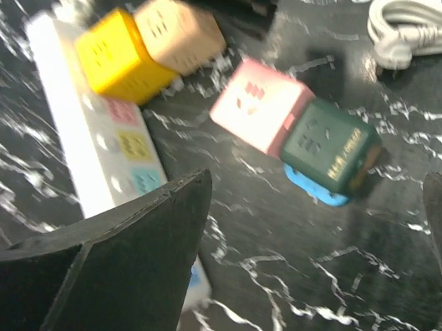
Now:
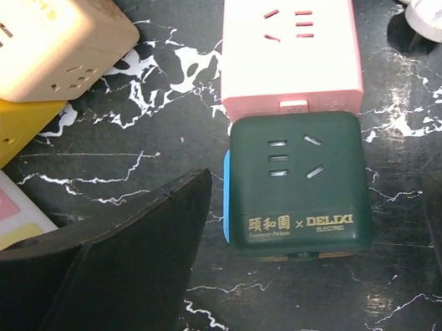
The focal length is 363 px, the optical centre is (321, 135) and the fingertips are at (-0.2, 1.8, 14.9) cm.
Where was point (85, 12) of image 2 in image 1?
[199, 26]
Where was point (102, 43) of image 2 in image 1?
[205, 43]
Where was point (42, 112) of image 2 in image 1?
[166, 75]
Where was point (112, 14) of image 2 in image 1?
[214, 31]
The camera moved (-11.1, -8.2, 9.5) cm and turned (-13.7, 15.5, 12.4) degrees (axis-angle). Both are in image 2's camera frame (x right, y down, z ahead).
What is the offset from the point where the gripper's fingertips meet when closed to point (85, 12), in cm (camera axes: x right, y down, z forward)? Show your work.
Same point in image 1: (199, 26)
Lens distortion: small
With the camera's turn undone = (199, 26) rotated by (13.7, -15.5, -12.4) degrees = (14, -55)
Shift in x = 14 - 85 = -71 px
Pixels from centre = 14 - 321 = -307 px
Depth = (focal length * move right - pixels from centre * move ahead) / shift = (363 * (-11.1) - (-307) * 9.5) / (-71) = (-4029.3 - (-2916.5)) / (-71) = -1112.8 / (-71) = 15.7 cm
Right of the camera: about -10.4 cm
Down from the camera: about -5.3 cm
Offset = (right, down, depth) - fingertips = (-10.4, -5.3, 15.7) - (-0.2, 1.8, 14.9) = (-10.2, -7.1, 0.8) cm
Would closing now pinch that exact spot? no
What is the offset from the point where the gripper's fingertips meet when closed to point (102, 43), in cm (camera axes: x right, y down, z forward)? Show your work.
Same point in image 1: (205, 43)
Lens distortion: small
With the camera's turn undone = (205, 43) rotated by (13.7, -15.5, -12.4) degrees = (31, -33)
Shift in y = -33 - 43 = -76 px
Pixels from centre = -33 - 135 = -168 px
Depth = (focal length * move down - pixels from centre * move ahead) / shift = (363 * (-8.2) - (-168) * 9.5) / (-76) = (-2976.6 - (-1596)) / (-76) = -1380.6 / (-76) = 18.2 cm
Right of the camera = (x - centre x) * depth / focal length = (102 - 321) * 18.2 / 363 = -11.0 cm
Down from the camera = (y - centre y) * depth / focal length = (43 - 135) * 18.2 / 363 = -4.6 cm
Offset = (right, down, depth) - fingertips = (-11.0, -4.6, 18.2) - (-0.2, 1.8, 14.9) = (-10.8, -6.4, 3.3) cm
Would closing now pinch that exact spot? no
